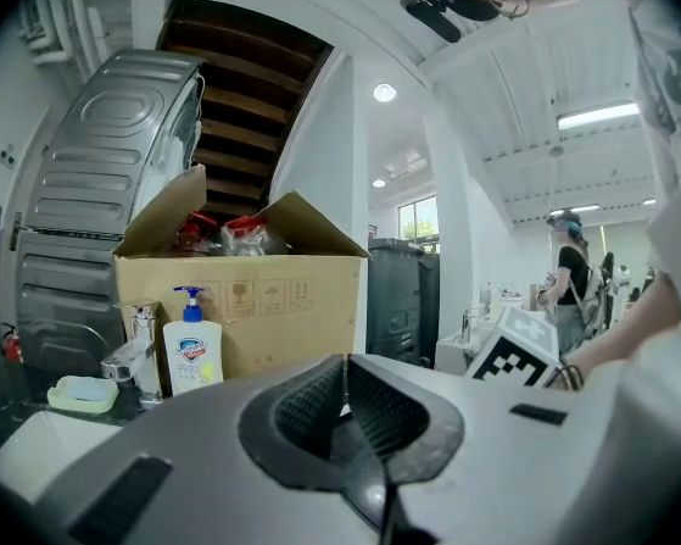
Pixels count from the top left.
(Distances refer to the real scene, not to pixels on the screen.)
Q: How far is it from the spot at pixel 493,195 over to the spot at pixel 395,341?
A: 347.3 centimeters
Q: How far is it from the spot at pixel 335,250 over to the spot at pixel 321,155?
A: 88.3 centimeters
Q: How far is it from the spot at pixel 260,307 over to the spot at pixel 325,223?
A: 22.4 centimeters
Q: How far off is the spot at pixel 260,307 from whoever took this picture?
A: 33.5 centimeters
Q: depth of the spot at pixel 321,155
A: 106.9 centimeters
